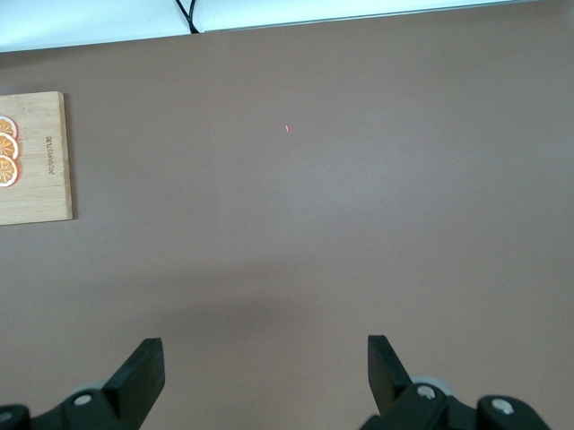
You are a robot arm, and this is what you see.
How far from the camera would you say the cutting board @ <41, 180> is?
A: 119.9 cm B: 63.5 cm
B
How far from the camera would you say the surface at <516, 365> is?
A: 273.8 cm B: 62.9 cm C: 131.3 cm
B
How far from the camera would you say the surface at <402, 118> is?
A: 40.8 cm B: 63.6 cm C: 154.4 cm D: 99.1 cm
B
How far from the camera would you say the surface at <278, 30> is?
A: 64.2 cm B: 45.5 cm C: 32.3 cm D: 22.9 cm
A
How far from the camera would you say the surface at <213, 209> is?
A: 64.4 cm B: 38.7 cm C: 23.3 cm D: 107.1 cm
A
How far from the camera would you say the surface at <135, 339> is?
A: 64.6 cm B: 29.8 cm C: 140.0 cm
A
